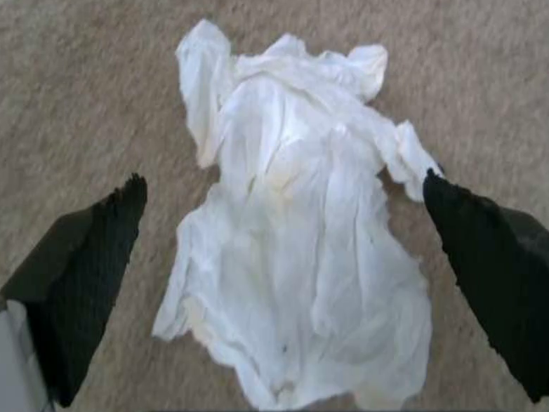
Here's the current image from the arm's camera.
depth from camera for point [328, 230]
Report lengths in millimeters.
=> about 113 mm
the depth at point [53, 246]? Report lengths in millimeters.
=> about 79 mm
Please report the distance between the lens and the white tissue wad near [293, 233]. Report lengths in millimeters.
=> about 113 mm
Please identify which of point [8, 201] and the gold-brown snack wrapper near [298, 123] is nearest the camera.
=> The camera can't see the gold-brown snack wrapper from here.
